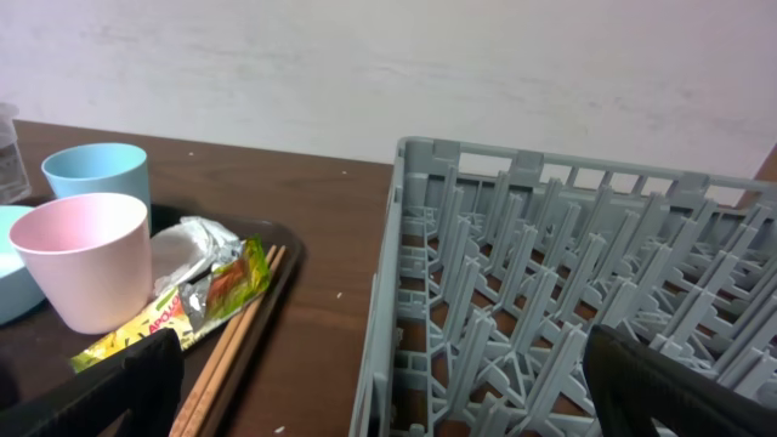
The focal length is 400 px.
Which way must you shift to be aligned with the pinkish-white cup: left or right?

Left

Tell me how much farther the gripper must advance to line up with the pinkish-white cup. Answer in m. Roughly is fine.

About 0.18 meters

